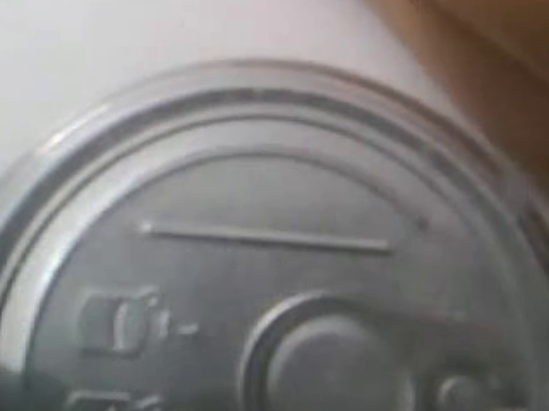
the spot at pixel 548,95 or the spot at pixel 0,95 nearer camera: spot at pixel 548,95
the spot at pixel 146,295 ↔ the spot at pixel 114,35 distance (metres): 0.15
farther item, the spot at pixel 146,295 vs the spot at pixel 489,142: spot at pixel 489,142
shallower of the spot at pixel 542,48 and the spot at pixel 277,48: spot at pixel 542,48
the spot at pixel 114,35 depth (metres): 0.22
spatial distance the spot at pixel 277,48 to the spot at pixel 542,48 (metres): 0.09
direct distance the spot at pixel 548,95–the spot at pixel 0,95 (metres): 0.14
